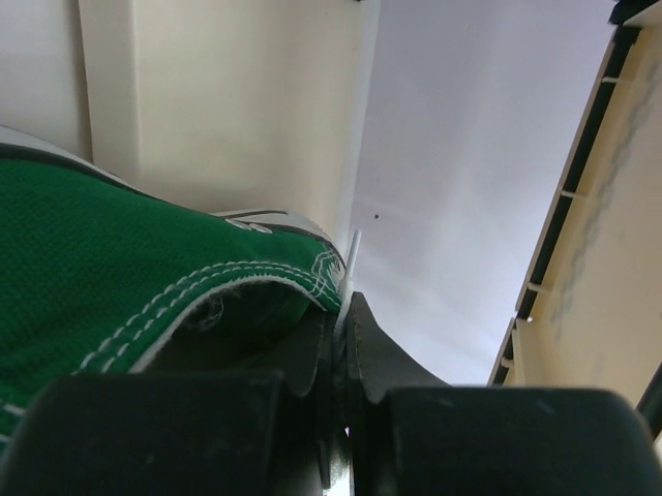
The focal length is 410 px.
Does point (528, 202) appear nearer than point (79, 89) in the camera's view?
No

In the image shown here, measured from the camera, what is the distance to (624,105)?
0.833ft

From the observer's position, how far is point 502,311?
547 mm

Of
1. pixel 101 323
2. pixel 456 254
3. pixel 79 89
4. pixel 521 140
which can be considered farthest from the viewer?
pixel 456 254

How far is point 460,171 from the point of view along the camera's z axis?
0.490 m

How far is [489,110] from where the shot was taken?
453 mm

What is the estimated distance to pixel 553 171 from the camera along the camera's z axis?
45.7 cm

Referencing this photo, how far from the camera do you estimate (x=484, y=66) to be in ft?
1.437

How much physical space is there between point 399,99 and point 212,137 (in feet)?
1.114

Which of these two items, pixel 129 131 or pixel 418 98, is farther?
pixel 418 98

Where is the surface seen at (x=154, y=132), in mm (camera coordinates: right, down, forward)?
(-72, -46, 158)

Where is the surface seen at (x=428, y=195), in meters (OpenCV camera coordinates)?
(0.118, -0.067, 0.515)

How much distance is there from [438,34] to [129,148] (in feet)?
1.294

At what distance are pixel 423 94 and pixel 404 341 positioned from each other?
0.355 m

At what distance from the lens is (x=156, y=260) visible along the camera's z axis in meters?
0.105

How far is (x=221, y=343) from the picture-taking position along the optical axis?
4.92 inches

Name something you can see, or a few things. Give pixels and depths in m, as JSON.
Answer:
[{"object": "green shoe", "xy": [124, 269], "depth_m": 0.100}]

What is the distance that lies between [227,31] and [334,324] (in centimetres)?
14.8
